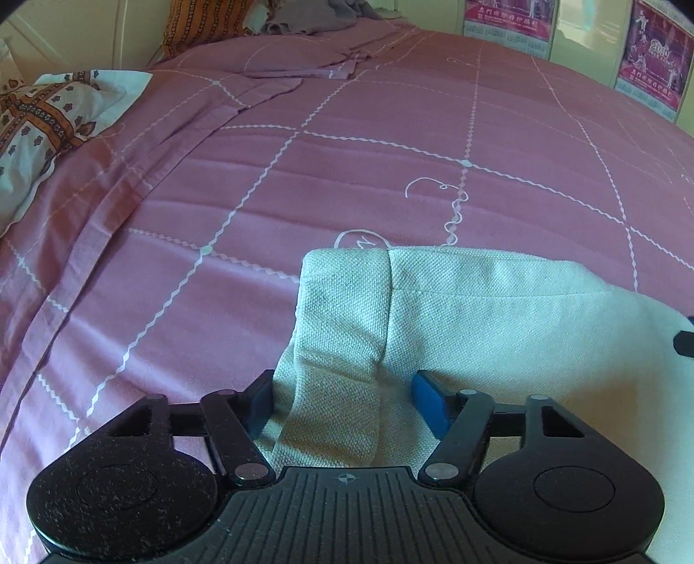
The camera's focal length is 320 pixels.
Of the pink bed at (391,130) and the cream pants at (456,313), the more remote from the camera is the pink bed.
Of pixel (475,460) and pixel (395,178), the more remote from the camera is pixel (395,178).
Of pixel (304,475) and pixel (378,285), the more remote from the camera is pixel (378,285).
Of pixel (394,243) and pixel (283,149), the more remote from the camera is pixel (283,149).
